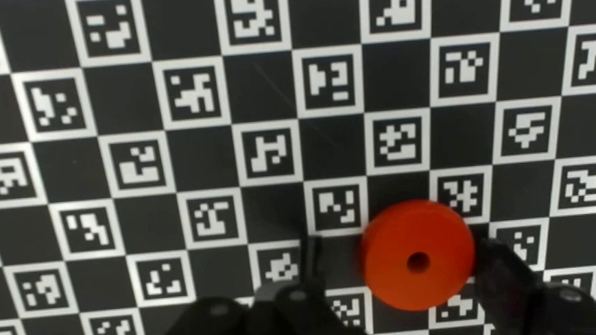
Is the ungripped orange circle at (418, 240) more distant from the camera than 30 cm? no
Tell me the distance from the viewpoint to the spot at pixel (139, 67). 15 cm
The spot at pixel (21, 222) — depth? 16 cm
